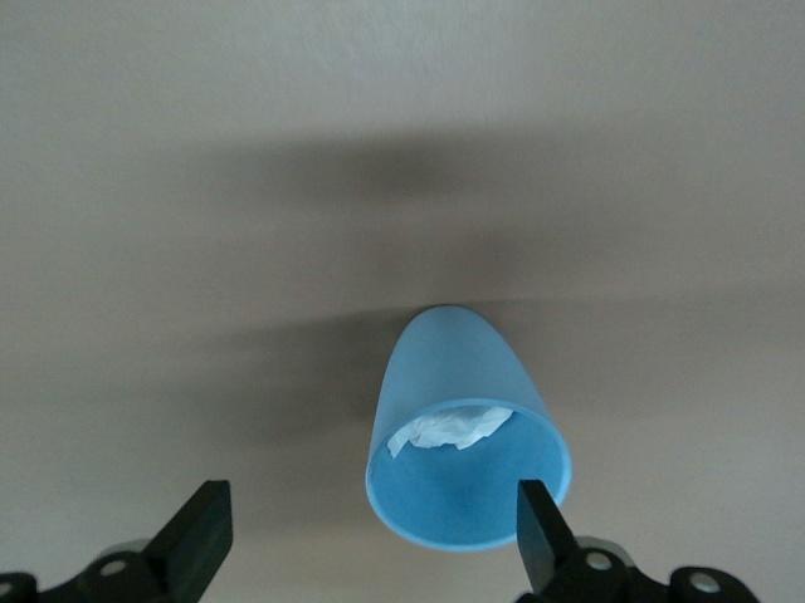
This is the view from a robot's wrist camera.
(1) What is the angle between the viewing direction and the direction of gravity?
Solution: 24 degrees
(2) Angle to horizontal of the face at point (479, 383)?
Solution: 84 degrees
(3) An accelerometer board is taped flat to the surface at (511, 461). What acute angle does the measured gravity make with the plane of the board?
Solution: 10 degrees
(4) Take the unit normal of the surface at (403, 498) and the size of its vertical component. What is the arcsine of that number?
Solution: 1 degree
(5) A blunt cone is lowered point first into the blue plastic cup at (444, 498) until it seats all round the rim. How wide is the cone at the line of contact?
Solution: 8 cm
